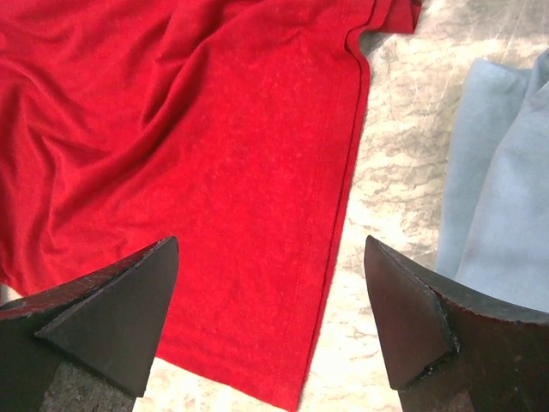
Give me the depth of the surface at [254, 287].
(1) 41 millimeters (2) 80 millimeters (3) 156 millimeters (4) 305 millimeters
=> 4
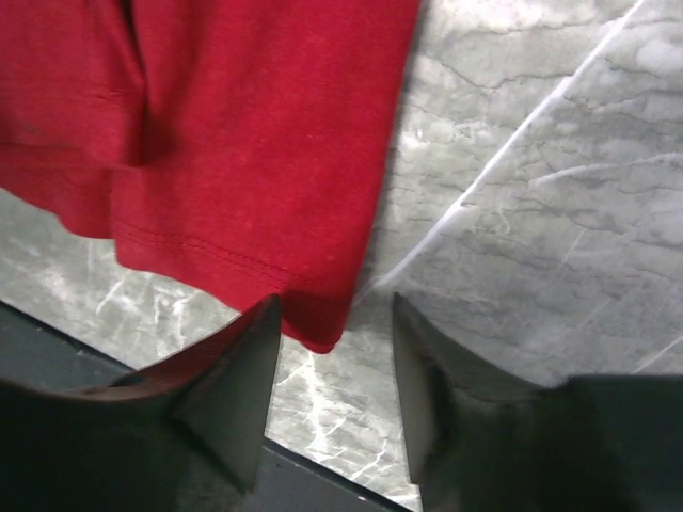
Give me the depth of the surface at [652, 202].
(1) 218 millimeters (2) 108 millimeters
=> 2
